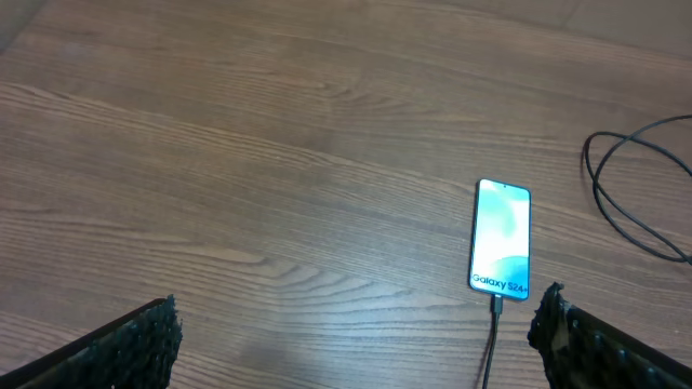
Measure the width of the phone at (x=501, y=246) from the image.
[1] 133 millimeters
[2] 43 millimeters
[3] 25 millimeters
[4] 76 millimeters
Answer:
[4] 76 millimeters
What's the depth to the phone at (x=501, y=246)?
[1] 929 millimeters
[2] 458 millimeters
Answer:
[2] 458 millimeters
